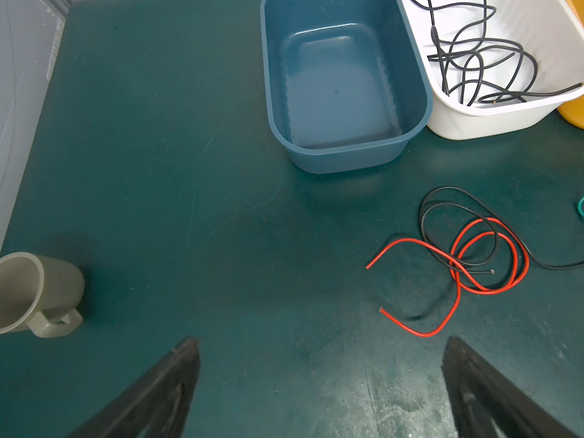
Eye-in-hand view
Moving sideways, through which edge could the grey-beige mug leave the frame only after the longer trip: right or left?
right
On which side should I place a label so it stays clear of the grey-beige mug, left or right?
right
